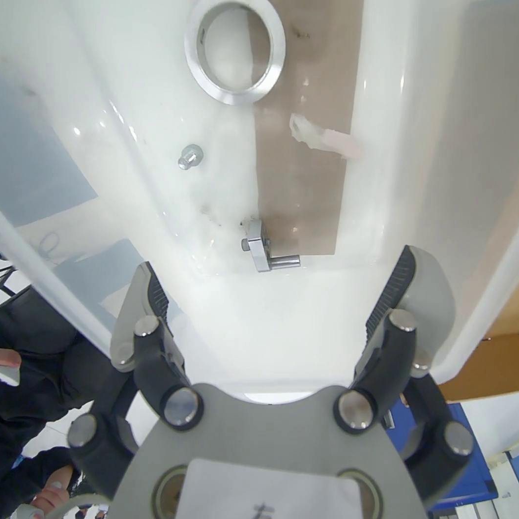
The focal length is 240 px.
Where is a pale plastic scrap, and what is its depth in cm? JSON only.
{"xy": [321, 141], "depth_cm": 15.0}
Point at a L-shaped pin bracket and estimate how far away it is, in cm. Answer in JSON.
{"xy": [261, 252], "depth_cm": 17.4}
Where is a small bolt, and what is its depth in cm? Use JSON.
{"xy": [188, 157], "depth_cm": 14.7}
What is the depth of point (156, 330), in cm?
8.3
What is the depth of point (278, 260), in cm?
19.4
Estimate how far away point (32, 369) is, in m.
0.636
